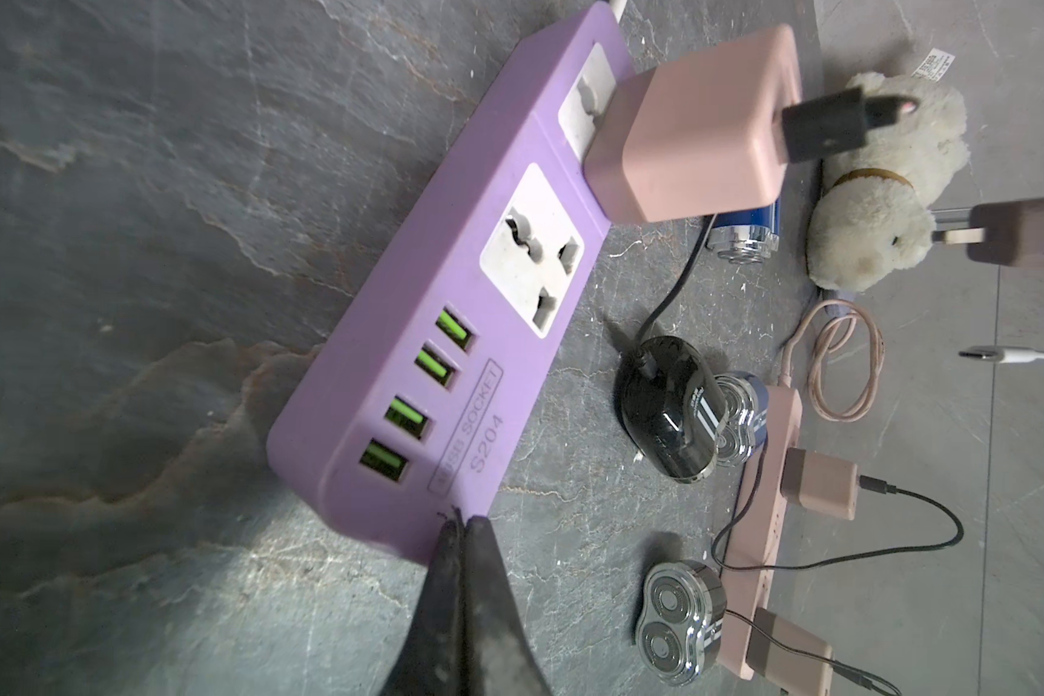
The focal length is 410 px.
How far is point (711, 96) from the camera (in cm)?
10.1
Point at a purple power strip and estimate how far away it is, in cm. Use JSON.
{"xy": [383, 480], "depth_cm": 8.4}
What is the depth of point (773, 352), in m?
0.417
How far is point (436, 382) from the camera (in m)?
0.092
